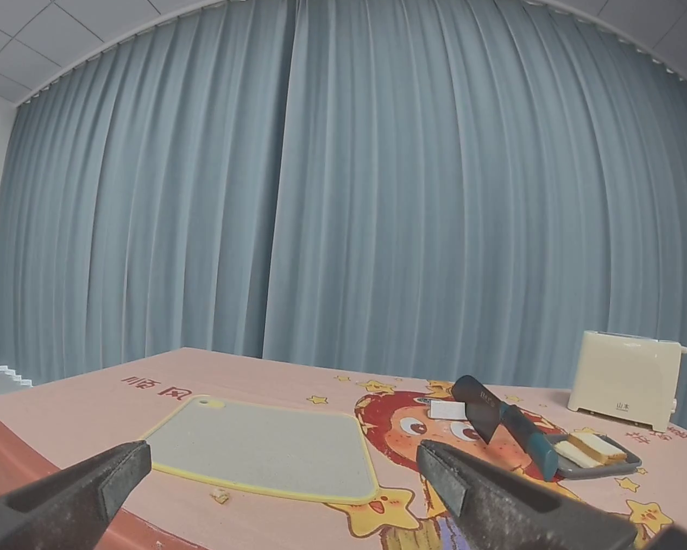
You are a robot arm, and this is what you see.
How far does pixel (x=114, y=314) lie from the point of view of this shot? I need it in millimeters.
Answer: About 1264 millimeters.
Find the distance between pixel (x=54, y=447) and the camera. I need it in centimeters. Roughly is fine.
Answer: About 16 centimeters.
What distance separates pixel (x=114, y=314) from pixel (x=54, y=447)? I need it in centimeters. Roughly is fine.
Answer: About 150 centimeters.
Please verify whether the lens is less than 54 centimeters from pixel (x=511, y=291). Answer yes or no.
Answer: No.
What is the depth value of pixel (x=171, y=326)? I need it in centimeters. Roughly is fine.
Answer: About 126 centimeters.
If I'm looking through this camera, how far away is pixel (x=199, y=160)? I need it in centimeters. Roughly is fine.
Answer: About 129 centimeters.
